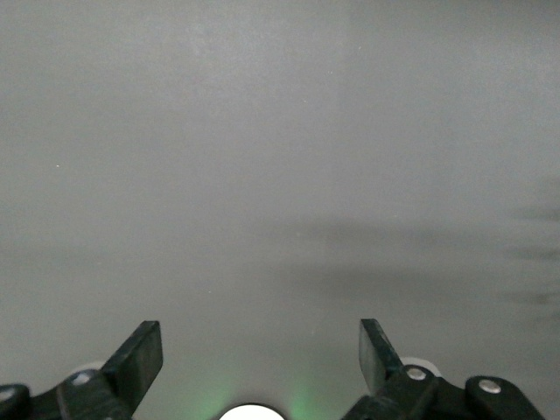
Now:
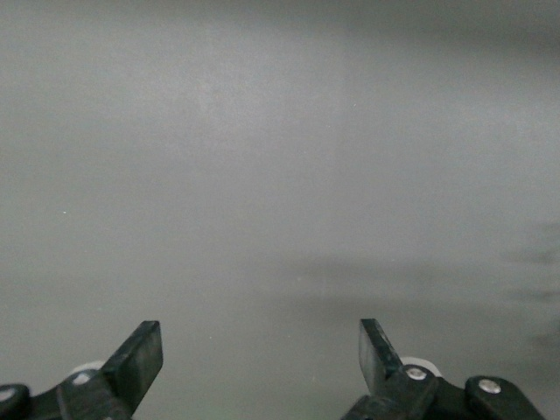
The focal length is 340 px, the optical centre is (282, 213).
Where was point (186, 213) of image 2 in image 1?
[181, 166]
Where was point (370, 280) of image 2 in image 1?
[371, 236]
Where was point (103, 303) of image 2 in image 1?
[102, 257]
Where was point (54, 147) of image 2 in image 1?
[41, 96]
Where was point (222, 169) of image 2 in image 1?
[217, 119]
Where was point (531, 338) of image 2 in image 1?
[534, 296]
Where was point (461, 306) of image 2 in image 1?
[464, 264]
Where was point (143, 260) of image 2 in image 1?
[140, 214]
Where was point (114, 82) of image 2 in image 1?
[99, 23]
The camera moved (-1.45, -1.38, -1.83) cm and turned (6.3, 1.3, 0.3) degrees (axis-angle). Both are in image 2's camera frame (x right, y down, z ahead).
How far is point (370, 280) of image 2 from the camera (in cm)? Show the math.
Match in image 1: (371, 236)
Lens distortion: small
Corrected for the turn = (371, 236) rotated by (-6.3, -1.3, -0.3) degrees = (364, 273)
Shift in y = 273 - 280 = -7 px, too small to triangulate
Depth by eye ~ 56.0 cm
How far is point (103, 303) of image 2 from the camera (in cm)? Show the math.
Match in image 1: (102, 257)
Lens distortion: small
Corrected for the turn = (102, 257) rotated by (-6.3, -1.3, -0.3) degrees = (88, 298)
Shift in x = 88 - 103 = -15 px
Pixels from centre = 88 - 282 = -194 px
Depth = (focal length * move right - pixels from centre * move ahead) / shift = (340 * (-1.45) - (-194) * (-1.83)) / (-15) = (-493 - 355.02) / (-15) = -848.02 / (-15) = 56.5 cm
